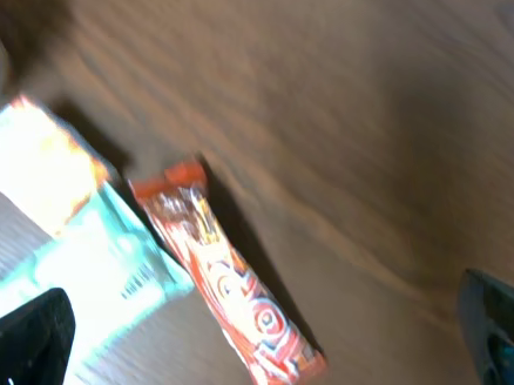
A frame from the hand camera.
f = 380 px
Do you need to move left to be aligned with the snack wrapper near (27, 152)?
yes
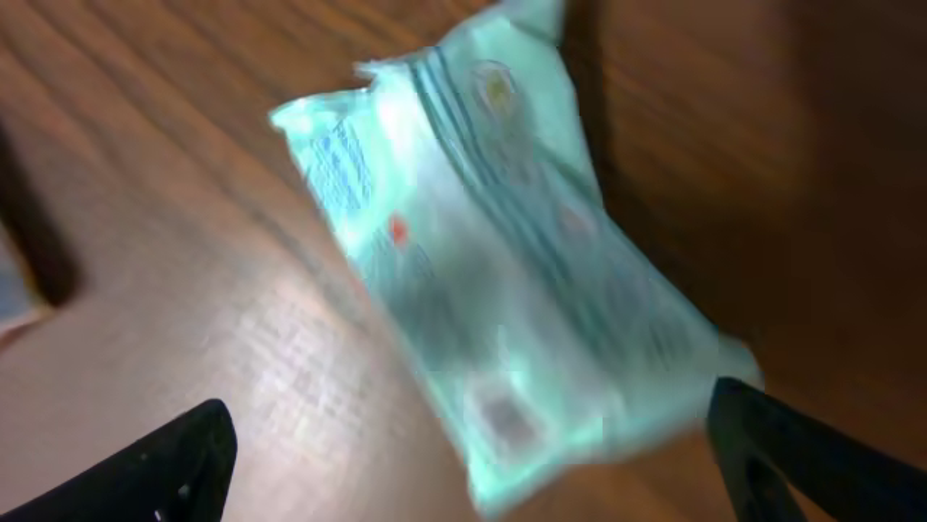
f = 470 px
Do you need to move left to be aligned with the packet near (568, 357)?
no
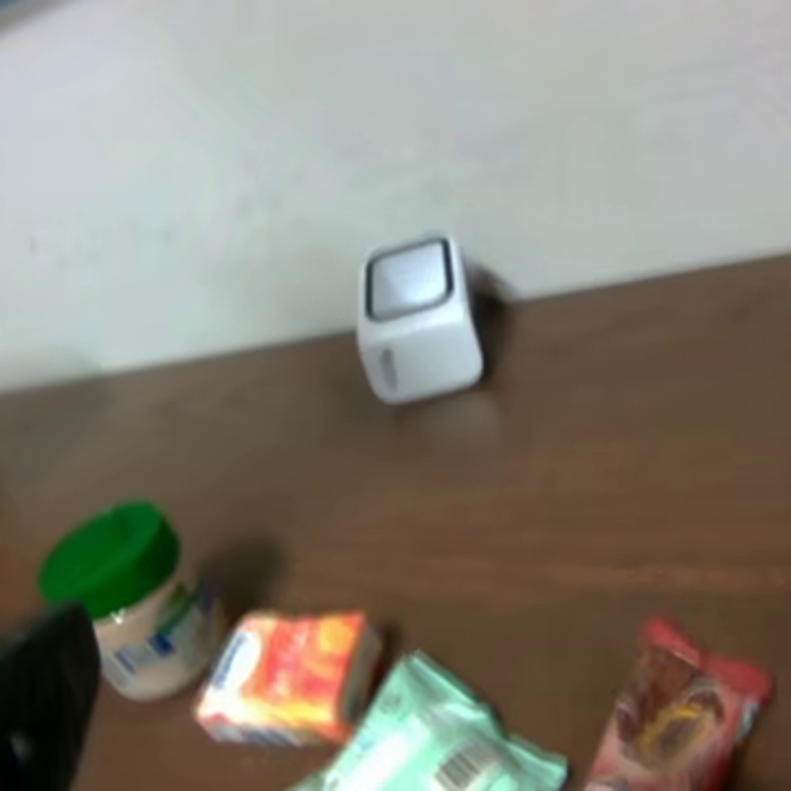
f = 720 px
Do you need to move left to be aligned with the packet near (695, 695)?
no
